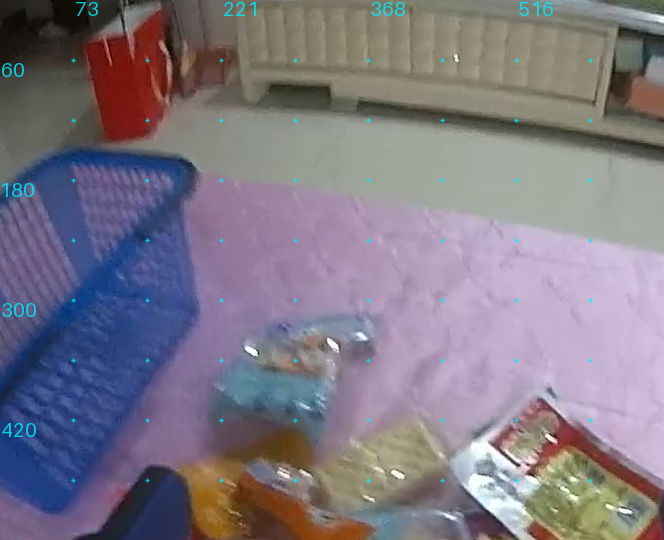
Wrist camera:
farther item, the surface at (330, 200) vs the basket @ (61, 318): The surface at (330, 200).
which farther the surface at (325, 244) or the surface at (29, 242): The surface at (325, 244).
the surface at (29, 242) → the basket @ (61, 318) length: 199 mm.
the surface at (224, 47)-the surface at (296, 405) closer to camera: The surface at (296, 405).
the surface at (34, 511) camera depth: 341 mm.
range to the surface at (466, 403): 385 mm.
